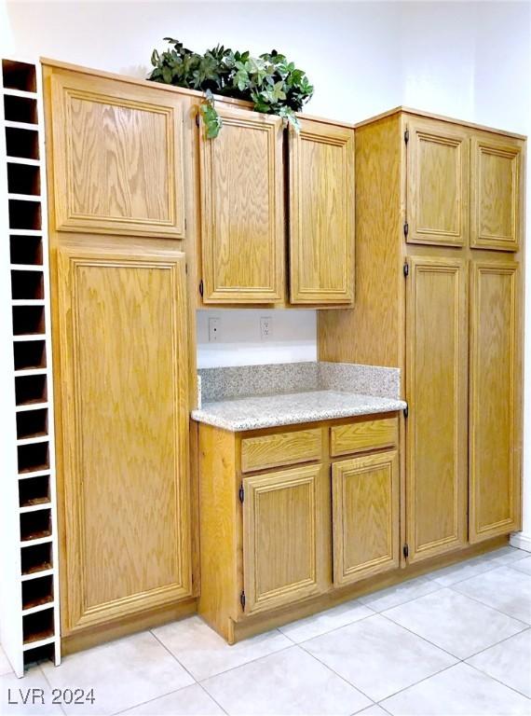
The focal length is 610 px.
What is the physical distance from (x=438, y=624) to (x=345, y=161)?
214 cm

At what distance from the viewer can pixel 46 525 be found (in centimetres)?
232

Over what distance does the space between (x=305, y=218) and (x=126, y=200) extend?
2.83ft

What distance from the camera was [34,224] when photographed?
7.39 ft

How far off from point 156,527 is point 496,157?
249 centimetres

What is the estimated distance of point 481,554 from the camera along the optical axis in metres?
3.30

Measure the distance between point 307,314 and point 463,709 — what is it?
1969mm

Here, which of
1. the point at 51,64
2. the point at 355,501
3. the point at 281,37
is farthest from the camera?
the point at 281,37

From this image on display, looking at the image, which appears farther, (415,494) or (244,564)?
(415,494)

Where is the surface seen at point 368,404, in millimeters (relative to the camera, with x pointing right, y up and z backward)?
(471, -211, -2789)

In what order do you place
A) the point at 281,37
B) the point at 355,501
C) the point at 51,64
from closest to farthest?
the point at 51,64, the point at 355,501, the point at 281,37

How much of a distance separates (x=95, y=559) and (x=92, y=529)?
0.40 feet

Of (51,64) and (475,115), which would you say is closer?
(51,64)

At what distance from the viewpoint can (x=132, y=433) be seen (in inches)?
95.1

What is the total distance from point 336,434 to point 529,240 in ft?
5.37

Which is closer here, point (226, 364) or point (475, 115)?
point (226, 364)

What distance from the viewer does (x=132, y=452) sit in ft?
7.93

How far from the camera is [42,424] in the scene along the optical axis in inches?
91.3

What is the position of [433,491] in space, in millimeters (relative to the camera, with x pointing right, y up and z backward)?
(829, -659, -3002)

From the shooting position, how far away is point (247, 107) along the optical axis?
8.79 feet

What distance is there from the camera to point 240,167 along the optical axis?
263 centimetres

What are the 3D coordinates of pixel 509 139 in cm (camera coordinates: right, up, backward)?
(129, 116, -323)

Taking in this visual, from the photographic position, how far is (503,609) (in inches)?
106
